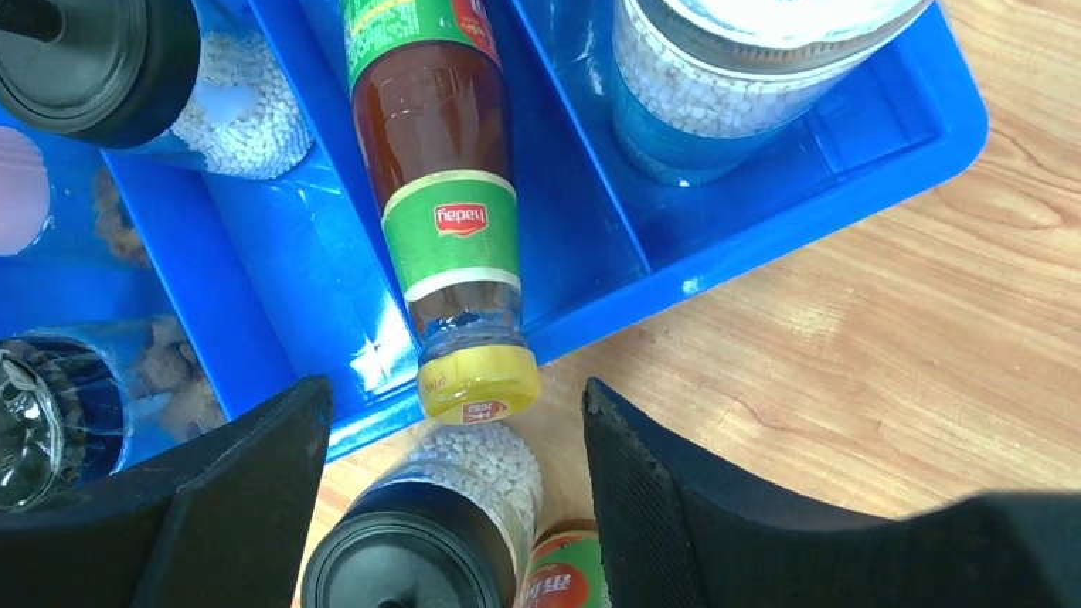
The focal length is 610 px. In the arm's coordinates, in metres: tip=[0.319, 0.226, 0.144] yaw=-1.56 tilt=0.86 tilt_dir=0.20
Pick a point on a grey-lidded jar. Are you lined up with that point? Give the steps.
Grey-lidded jar: pixel (737, 44)
Going straight down, the gripper lands at: (457, 384)
Offset right in the picture ≈ 0.059 m
Offset up in the picture ≈ 0.066 m
Picture right, in the arm's axes = (cos(yaw), sin(yaw)) = (cos(-1.56), sin(-1.56)) = (0.011, -1.000)
Picture up, in the arm's axes = (-sin(yaw), cos(yaw)) = (1.000, 0.011)
Move = offset right × picture right + offset up × picture up = 0.059 × (0.011, -1.000) + 0.066 × (1.000, 0.011) = (0.067, -0.058) m
New position = tip + move = (0.319, 0.226) + (0.067, -0.058) = (0.386, 0.168) m
Length of the move = √(0.067² + (-0.058)²) = 0.089 m
Lined up (within 0.02 m)? 0.089 ≥ 0.02, so no
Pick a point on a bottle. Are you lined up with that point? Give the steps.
Bottle: pixel (424, 64)
Going straight down, the gripper lands at: (457, 384)
Offset right in the picture ≈ -0.017 m
Offset up in the picture ≈ 0.092 m
Picture right, in the arm's axes = (cos(yaw), sin(yaw)) = (cos(-1.56), sin(-1.56)) = (0.011, -1.000)
Picture up, in the arm's axes = (-sin(yaw), cos(yaw)) = (1.000, 0.011)
Move = offset right × picture right + offset up × picture up = -0.017 × (0.011, -1.000) + 0.092 × (1.000, 0.011) = (0.092, 0.018) m
New position = tip + move = (0.319, 0.226) + (0.092, 0.018) = (0.411, 0.244) m
Length of the move = √(0.092² + 0.018²) = 0.094 m
Lined up (within 0.02 m)? 0.094 ≥ 0.02, so no
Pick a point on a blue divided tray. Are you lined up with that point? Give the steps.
Blue divided tray: pixel (265, 250)
Going straight down, the gripper lands at: (457, 384)
Offset right in the picture ≈ -0.122 m
Offset up in the picture ≈ 0.043 m
Picture right, in the arm's axes = (cos(yaw), sin(yaw)) = (cos(-1.56), sin(-1.56)) = (0.011, -1.000)
Picture up, in the arm's axes = (-sin(yaw), cos(yaw)) = (1.000, 0.011)
Move = offset right × picture right + offset up × picture up = -0.122 × (0.011, -1.000) + 0.043 × (1.000, 0.011) = (0.042, 0.122) m
New position = tip + move = (0.319, 0.226) + (0.042, 0.122) = (0.361, 0.348) m
Length of the move = √(0.042² + 0.122²) = 0.129 m
Lined up (within 0.02 m)? 0.129 ≥ 0.02, so no
